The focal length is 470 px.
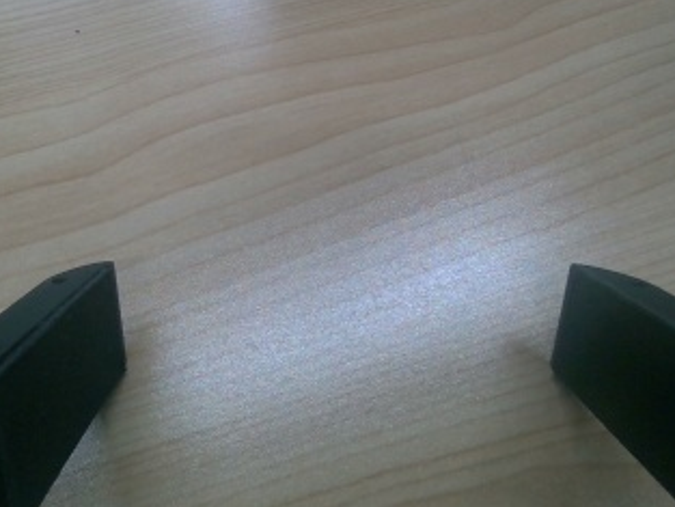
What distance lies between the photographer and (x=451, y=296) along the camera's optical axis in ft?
0.360

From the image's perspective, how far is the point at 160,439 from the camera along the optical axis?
9.1 centimetres

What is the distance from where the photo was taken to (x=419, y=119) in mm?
132

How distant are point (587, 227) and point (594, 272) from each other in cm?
4.4

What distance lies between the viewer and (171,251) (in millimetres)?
108

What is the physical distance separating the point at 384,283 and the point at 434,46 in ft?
0.269

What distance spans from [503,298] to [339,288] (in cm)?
3.8

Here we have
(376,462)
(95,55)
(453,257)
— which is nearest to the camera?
(376,462)

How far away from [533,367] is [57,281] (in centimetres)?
9.6

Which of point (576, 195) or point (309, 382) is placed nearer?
point (309, 382)

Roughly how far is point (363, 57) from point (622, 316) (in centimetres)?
10.3

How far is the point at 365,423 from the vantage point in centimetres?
9.6

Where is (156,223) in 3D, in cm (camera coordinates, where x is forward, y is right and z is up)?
(11.1, -4.5, 0.7)

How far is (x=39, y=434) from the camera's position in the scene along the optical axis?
0.194 ft

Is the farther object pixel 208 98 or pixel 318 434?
pixel 208 98

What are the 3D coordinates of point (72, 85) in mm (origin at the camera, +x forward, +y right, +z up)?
(129, -78, 49)

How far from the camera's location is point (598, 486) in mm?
95

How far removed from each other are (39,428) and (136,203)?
6.6 cm

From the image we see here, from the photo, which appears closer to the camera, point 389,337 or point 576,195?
point 389,337

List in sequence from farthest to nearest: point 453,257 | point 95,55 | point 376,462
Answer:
1. point 95,55
2. point 453,257
3. point 376,462

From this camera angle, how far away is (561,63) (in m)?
0.147

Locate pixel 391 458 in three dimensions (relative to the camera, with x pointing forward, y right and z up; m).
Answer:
(0.094, 0.010, -0.041)

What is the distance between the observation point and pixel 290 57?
140 millimetres
